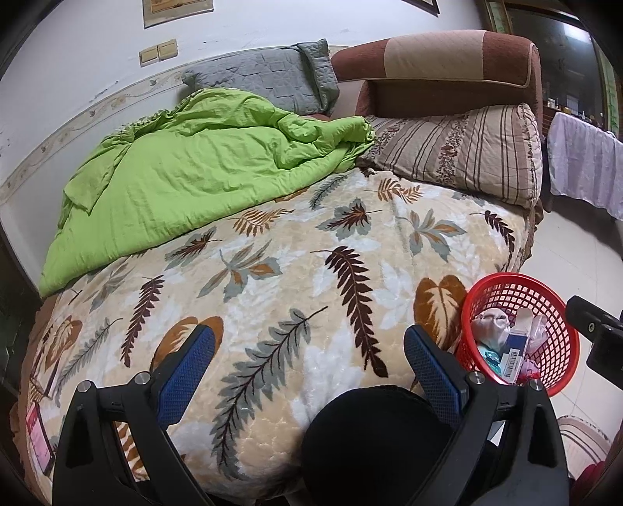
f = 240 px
The point at (x=188, y=125) sits 71 centimetres from the camera.
Measured point to point, the point at (x=131, y=363) and the point at (x=458, y=155) are 84 centimetres apart.
From the camera's viewpoint, the closer of the point at (x=136, y=163) and the point at (x=131, y=363) is the point at (x=131, y=363).
The point at (x=340, y=171) and the point at (x=136, y=163) sit about 68 centimetres from each other.
Of the point at (x=289, y=88) and the point at (x=388, y=342), the more remote from the camera is the point at (x=289, y=88).
The point at (x=188, y=125) and the point at (x=388, y=342) are 92 centimetres apart.
The distance between the lens and the point at (x=458, y=155) is 52 centimetres.
The distance between the camera and the point at (x=340, y=171) comes out to 76 centimetres.
